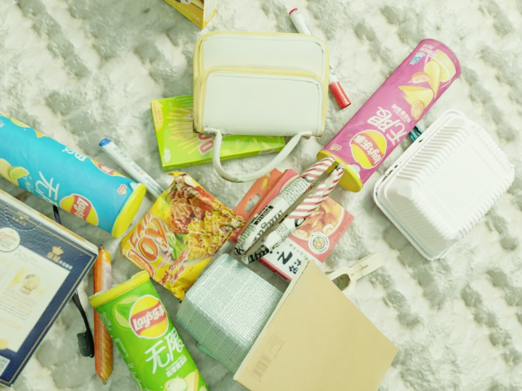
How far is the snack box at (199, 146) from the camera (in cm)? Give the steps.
Edges: (159, 157), (284, 137)
Real size across the line of sight: about 15.9 cm
Size in pixels = sqrt((284 - 159)^2 + (157 - 137)^2) = 127 px
Focal length: about 580 px
Depth = focal length * real size / size in pixels = 580 * 15.9 / 127 = 72.6 cm
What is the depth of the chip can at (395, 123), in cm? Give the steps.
Edges: (456, 56), (338, 184)
Real size across the line of sight: about 22.2 cm
Size in pixels = sqrt((456 - 338)^2 + (184 - 56)^2) = 174 px
Depth = focal length * real size / size in pixels = 580 * 22.2 / 174 = 74.0 cm
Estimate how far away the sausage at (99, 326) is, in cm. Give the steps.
Edges: (101, 247), (104, 383)
Real size across the line of sight: about 16.2 cm
Size in pixels = sqrt((104 - 101)^2 + (383 - 247)^2) = 136 px
Depth = focal length * real size / size in pixels = 580 * 16.2 / 136 = 69.1 cm
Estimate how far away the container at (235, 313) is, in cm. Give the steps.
Edges: (256, 273), (201, 350)
Real size across the line of sight: about 10.9 cm
Size in pixels = sqrt((256 - 201)^2 + (350 - 273)^2) = 95 px
Depth = focal length * real size / size in pixels = 580 * 10.9 / 95 = 66.5 cm
